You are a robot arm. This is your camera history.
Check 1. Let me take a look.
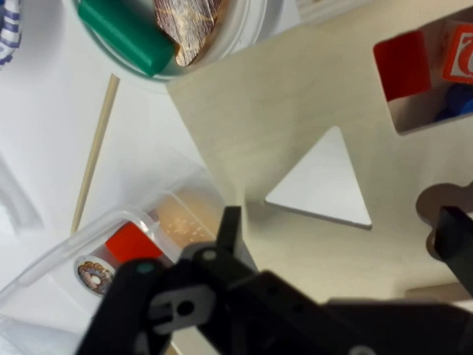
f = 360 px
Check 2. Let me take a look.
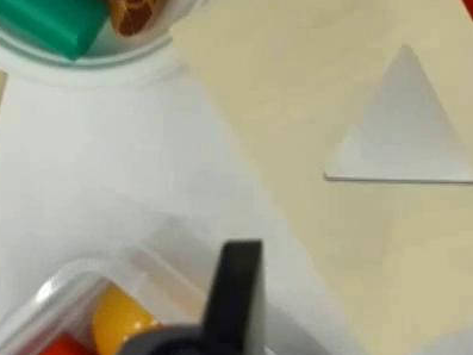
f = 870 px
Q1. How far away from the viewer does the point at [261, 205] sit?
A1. ~42 cm.

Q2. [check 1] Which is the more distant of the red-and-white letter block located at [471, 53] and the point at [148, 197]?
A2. The point at [148, 197].

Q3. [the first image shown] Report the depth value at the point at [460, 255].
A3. ~13 cm.

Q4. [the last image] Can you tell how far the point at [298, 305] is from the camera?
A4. ~43 cm.

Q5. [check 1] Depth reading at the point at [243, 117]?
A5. ~15 cm.

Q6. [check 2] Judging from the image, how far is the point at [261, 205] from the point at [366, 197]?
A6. ~15 cm.

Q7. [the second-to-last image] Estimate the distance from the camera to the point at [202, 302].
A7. ~12 cm.

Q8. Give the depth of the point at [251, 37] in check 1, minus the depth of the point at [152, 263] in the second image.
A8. -14 cm.

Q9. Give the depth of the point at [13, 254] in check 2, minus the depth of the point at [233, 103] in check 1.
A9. 30 cm.

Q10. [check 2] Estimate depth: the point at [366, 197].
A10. ~27 cm.

